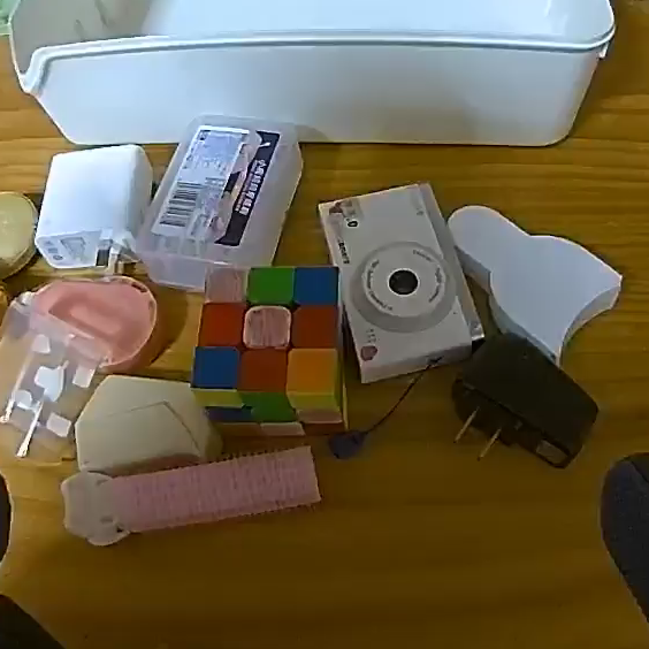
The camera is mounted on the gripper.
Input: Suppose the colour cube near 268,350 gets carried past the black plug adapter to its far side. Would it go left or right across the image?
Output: Right.
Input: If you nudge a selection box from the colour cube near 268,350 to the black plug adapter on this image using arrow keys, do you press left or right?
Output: Right.
